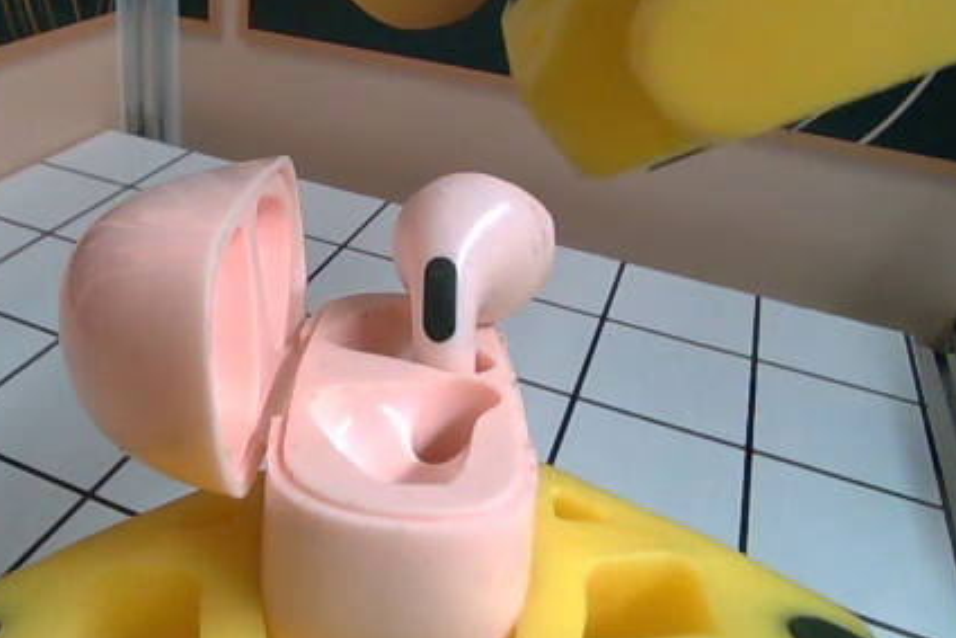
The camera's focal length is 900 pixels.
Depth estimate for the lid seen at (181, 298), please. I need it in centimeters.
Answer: 6.2 centimeters
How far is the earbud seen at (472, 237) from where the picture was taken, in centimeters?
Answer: 8.5 centimeters
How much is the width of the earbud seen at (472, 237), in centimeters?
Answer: 1.5 centimeters
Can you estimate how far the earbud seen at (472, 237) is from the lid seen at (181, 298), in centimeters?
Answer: 3.3 centimeters
